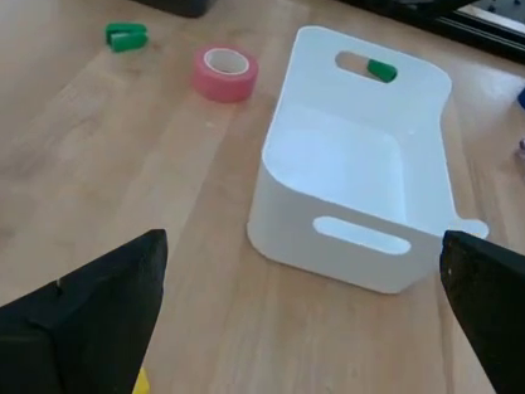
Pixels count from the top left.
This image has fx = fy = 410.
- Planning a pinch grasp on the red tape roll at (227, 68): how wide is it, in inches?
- ~2.3 inches
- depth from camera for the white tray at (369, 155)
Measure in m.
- ~0.377 metres
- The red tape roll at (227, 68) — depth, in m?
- ~0.395 metres
